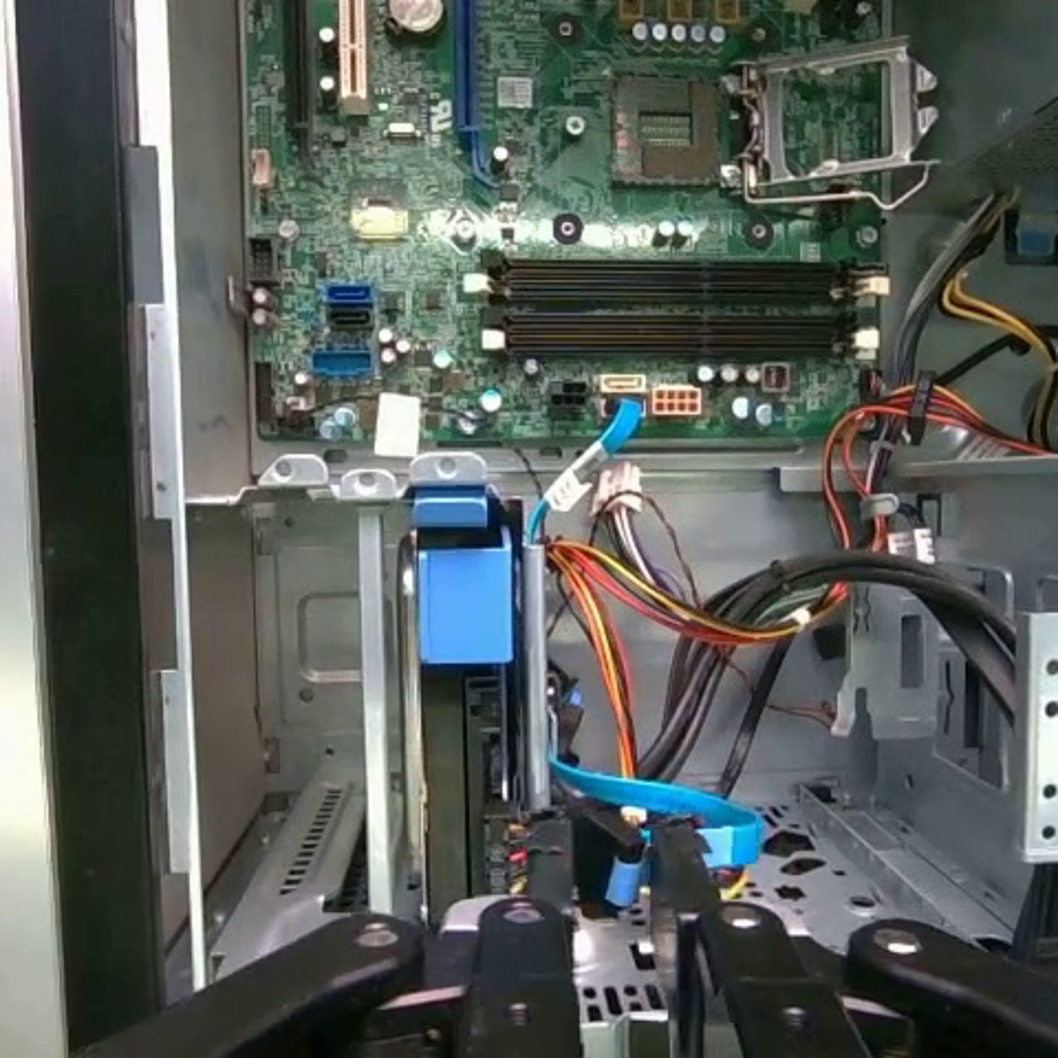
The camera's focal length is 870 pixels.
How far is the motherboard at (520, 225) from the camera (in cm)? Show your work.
Real span: about 24.7 cm
Edge pixels: (247, 225), (880, 225)
Apparent span = 880 - 247 = 633 px
Distance from the camera = focal length * real span / apparent span = 870 * 24.7 / 633 = 33.9 cm
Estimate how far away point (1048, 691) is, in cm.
20.7
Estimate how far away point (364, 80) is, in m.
0.319
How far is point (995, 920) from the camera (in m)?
0.264
